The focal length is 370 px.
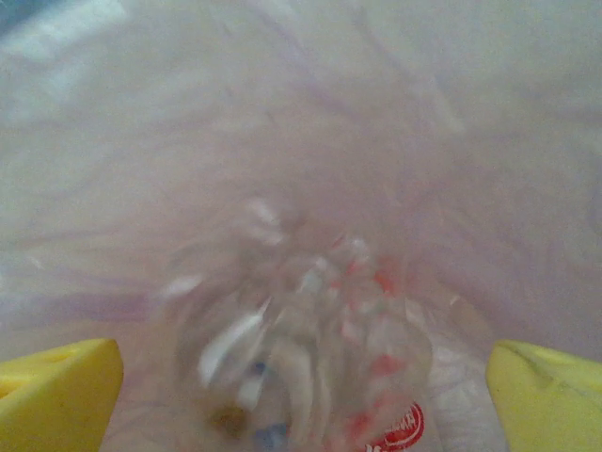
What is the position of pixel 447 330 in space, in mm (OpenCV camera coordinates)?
(113, 79, 280)

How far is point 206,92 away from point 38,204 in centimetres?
7.2

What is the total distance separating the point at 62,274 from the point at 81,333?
34 mm

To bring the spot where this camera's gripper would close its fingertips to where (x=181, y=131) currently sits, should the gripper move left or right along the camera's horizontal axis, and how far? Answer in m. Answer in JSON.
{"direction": "left", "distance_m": 0.045}

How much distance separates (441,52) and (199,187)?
0.107 metres

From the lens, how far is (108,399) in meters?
0.089

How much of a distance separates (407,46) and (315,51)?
2.7cm

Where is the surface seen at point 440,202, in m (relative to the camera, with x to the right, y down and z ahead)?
(0.057, -0.009, 0.148)

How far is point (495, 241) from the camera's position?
5.54 inches

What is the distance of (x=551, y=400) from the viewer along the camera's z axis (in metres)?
0.071

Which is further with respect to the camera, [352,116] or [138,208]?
[138,208]

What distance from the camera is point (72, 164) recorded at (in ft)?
0.422

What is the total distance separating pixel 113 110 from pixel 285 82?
0.193 ft

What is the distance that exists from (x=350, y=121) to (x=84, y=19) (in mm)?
87

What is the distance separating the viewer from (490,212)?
0.421ft

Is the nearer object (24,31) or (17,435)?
(17,435)

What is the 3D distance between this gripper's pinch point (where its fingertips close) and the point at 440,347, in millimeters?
240

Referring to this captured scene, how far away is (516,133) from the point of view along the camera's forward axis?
93 mm

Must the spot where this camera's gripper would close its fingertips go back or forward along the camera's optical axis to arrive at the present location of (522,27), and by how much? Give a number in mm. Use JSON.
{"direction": "back", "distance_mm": 21}

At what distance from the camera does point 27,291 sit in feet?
0.457

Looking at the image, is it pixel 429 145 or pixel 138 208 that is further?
pixel 138 208

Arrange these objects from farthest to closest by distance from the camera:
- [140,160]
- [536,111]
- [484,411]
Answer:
[484,411], [140,160], [536,111]

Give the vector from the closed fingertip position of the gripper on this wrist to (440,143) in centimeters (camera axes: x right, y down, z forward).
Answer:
(4.3, -6.0, 2.2)

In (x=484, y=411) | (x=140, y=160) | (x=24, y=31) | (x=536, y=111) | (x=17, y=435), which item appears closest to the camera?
(x=17, y=435)

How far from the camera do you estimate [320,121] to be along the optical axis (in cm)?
13.3

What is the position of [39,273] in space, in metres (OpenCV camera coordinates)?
(-0.099, 0.018, 0.139)

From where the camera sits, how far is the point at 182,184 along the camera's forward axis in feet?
0.497
